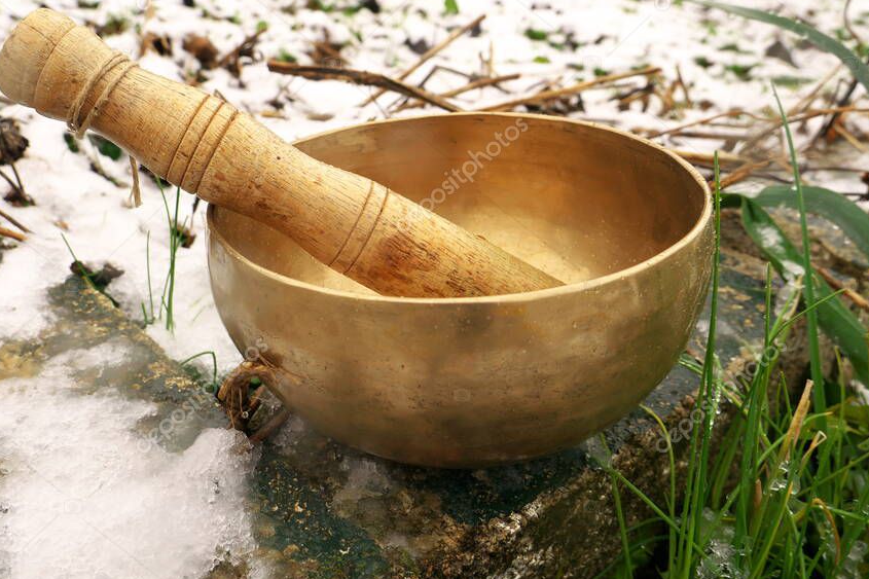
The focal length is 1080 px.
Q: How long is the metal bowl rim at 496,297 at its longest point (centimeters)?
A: I'd guess 12.9 centimeters.
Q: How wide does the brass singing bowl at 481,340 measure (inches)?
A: Something like 5.1 inches.
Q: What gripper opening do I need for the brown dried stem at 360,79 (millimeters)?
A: That'd be about 6 millimeters.
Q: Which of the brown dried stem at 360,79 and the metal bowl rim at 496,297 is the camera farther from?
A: The brown dried stem.
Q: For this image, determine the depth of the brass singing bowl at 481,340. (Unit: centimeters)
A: Approximately 26.7 centimeters.
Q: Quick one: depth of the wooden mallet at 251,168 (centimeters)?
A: Estimated at 31.3 centimeters.
